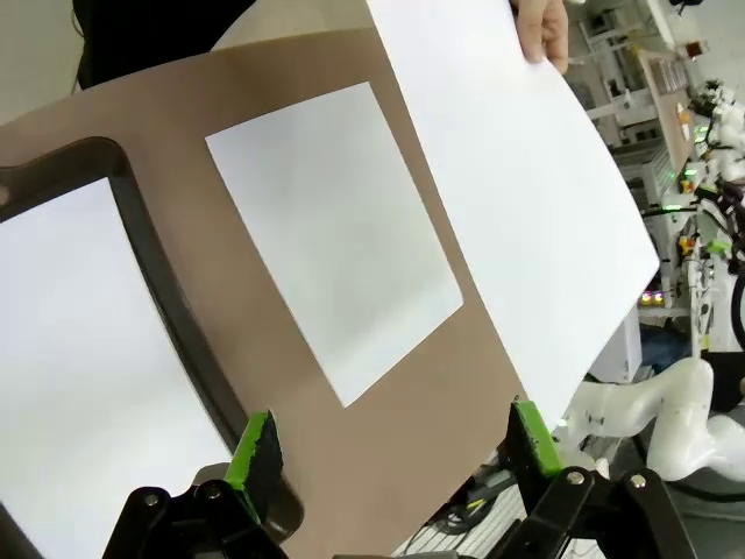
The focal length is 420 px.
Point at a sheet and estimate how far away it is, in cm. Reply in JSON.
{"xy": [314, 171], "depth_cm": 40.9}
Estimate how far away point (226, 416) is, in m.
0.341
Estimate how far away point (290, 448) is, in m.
0.387
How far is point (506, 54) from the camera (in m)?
0.266
